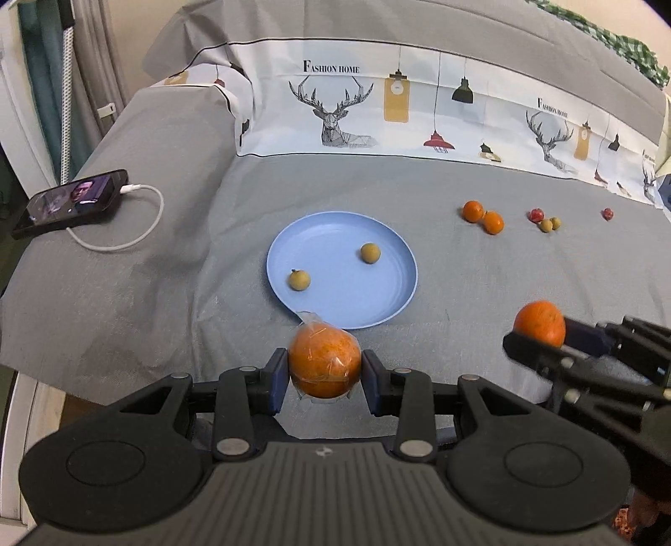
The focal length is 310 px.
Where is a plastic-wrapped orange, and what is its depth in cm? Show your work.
Location: (325, 355)
Edge pixels: (307, 394), (340, 329)
Apparent span = √((340 − 307)² + (394 − 329)²) = 73 px
Real span ≈ 3.3 cm
Depth = focal length × real span ÷ apparent span = 310 × 3.3 ÷ 73 = 14.0 cm
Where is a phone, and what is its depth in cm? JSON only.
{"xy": [89, 200], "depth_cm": 24.9}
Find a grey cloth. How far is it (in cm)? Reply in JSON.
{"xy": [94, 325], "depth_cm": 20.6}
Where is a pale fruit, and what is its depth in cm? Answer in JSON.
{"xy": [299, 279], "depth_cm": 39.2}
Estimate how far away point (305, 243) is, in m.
0.445
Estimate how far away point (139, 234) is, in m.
0.259
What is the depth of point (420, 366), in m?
0.348
